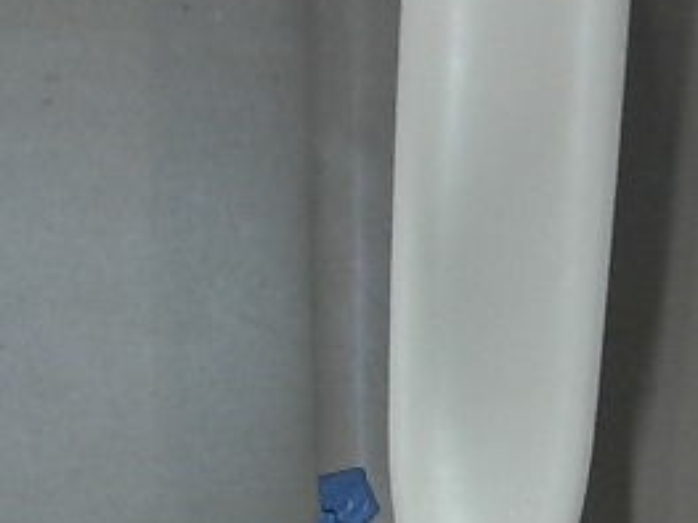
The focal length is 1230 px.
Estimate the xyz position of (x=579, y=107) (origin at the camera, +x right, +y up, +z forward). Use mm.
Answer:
(41, 27, 218)

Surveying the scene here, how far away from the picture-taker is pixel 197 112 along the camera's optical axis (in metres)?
0.274

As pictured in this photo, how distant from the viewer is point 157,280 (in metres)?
0.283

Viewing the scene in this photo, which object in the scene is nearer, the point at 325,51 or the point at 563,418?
the point at 563,418

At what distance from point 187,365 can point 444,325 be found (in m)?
0.086

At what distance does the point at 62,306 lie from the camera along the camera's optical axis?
0.286 meters

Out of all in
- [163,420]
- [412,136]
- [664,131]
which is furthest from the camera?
[163,420]

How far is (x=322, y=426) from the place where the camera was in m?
0.287

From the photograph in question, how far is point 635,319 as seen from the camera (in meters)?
0.277

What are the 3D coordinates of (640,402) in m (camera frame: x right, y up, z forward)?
(0.067, -0.032, 0.281)

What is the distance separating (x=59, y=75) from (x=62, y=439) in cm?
8.4

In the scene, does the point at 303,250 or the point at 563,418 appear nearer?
the point at 563,418

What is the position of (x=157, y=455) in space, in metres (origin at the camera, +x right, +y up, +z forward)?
(-0.044, -0.045, 0.291)

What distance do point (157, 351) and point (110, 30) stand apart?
0.238 ft

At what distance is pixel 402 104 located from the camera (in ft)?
0.733

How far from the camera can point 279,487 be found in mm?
291

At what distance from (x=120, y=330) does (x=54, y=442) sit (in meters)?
0.032

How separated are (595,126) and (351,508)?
117 mm

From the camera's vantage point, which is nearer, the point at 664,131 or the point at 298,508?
the point at 664,131

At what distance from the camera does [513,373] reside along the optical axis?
0.731ft

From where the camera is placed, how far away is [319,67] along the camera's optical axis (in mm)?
270

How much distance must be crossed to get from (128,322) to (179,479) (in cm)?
3.9

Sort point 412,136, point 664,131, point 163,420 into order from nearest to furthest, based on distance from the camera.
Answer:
point 412,136, point 664,131, point 163,420
